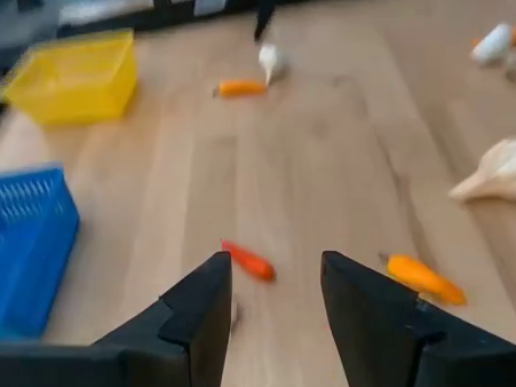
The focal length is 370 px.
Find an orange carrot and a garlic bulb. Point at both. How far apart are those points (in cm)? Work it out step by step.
Orange carrot: pixel (409, 270), depth ≈ 25.8 cm
Garlic bulb: pixel (510, 176), depth ≈ 26.6 cm
Gap in the image plane ≈ 10.2 cm
Depth gap = 26.6 − 25.8 = 0.8 cm
Distance = √(gap in the image plane² + depth gap²) = √(10.2² + 0.8²) = 10.2 cm
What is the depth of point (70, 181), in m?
0.409
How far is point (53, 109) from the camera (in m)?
0.460
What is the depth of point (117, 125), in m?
0.459
